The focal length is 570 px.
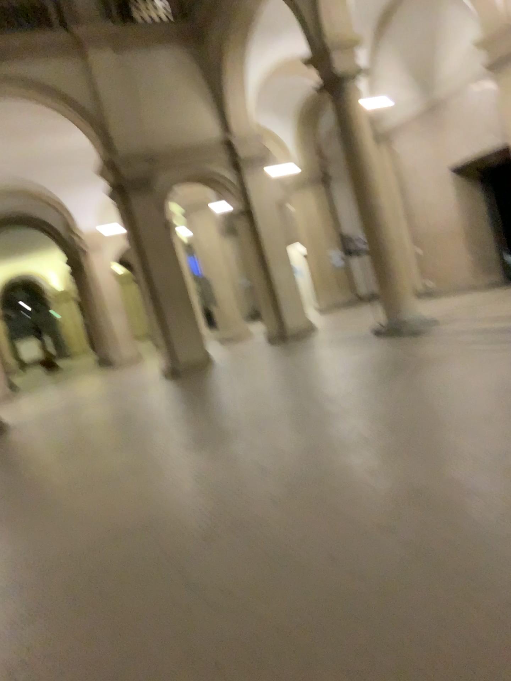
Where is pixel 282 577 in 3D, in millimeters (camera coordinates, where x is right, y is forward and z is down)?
(124, 2523, 1086)

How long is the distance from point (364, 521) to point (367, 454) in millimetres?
882

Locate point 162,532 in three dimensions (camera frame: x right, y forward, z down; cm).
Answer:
(-54, 336, 118)

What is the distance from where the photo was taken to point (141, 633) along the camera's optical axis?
7.86ft

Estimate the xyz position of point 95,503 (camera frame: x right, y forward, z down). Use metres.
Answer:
(-1.16, 4.15, 1.24)

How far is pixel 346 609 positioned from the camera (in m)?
2.19

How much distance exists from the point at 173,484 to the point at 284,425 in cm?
114

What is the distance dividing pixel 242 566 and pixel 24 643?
3.40 feet

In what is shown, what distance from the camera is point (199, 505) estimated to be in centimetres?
361

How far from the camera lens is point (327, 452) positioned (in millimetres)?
3928

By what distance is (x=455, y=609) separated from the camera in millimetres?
2014

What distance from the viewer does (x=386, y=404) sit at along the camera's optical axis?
4586mm

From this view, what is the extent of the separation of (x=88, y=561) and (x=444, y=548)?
6.55 ft

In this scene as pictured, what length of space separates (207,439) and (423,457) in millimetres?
2134

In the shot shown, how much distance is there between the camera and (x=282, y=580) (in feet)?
8.21

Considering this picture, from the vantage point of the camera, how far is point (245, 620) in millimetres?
2293

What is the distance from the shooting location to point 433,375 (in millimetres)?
4977
